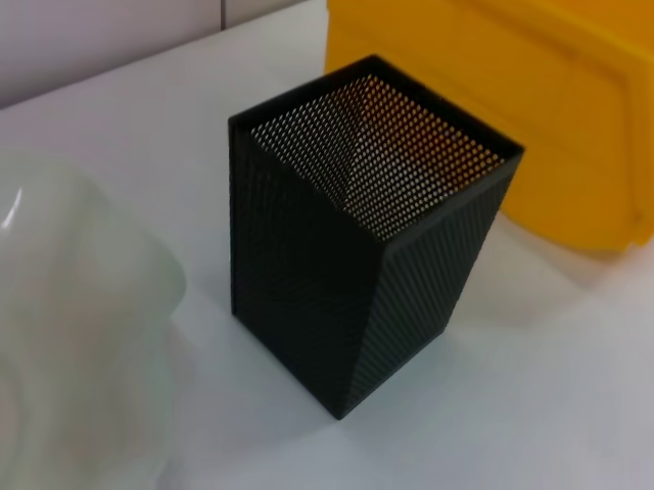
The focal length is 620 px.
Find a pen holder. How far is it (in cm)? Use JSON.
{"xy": [368, 277], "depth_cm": 18.8}
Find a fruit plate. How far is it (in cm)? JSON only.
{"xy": [72, 338], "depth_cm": 25.6}
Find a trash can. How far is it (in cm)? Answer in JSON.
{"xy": [531, 113], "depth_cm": 29.6}
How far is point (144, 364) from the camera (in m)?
0.24
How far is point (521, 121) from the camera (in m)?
0.30
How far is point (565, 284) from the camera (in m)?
0.32
